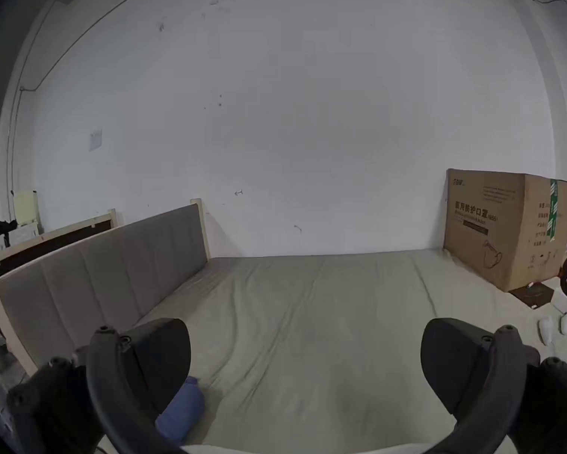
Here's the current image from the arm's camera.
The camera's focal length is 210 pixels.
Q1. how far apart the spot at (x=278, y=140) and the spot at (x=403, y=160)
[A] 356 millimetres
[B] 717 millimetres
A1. B

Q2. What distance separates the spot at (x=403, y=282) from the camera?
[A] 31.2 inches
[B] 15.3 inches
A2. A

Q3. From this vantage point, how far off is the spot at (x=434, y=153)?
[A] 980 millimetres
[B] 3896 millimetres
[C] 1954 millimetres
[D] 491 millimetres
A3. A

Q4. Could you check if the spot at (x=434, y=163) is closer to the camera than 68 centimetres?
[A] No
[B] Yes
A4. A

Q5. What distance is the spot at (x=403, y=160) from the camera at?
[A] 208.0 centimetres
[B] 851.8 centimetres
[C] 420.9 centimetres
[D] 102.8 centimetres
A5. D

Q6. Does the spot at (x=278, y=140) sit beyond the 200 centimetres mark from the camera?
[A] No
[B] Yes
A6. A

